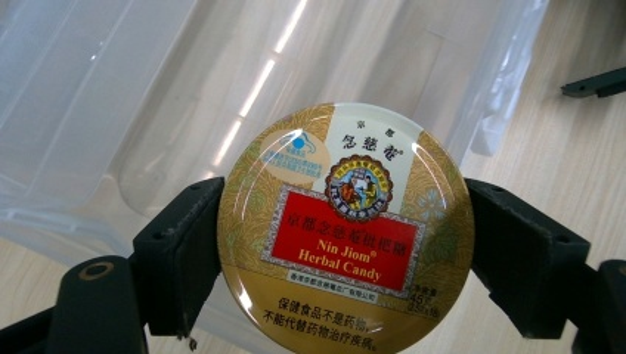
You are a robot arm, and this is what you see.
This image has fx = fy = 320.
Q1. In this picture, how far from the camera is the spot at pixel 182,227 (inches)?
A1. 2.8in

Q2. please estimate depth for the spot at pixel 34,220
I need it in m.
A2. 0.221m

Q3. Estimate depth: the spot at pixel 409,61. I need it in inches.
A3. 9.6in

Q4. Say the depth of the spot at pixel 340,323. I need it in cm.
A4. 8.2cm

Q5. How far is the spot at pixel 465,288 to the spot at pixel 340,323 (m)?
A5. 0.179m

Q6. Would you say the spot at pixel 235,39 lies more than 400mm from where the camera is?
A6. nope

